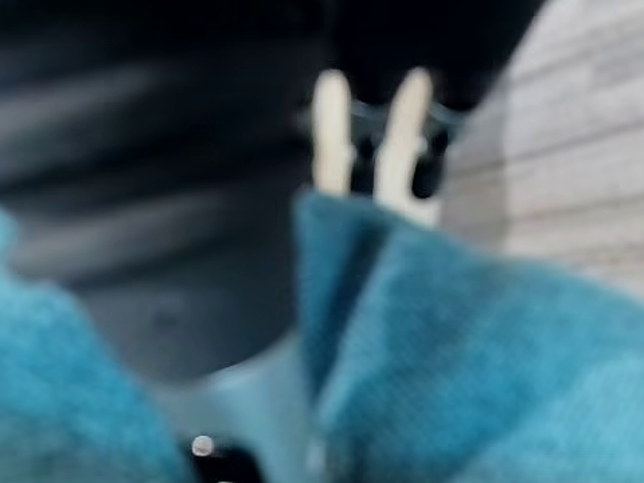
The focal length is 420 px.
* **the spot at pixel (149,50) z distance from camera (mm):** 66
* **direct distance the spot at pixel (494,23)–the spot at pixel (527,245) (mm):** 335
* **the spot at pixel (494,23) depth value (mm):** 141
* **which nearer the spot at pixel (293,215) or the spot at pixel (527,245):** spot at pixel (293,215)
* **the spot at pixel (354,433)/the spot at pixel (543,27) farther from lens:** spot at pixel (543,27)
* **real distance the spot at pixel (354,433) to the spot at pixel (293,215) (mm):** 64
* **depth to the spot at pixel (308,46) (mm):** 80
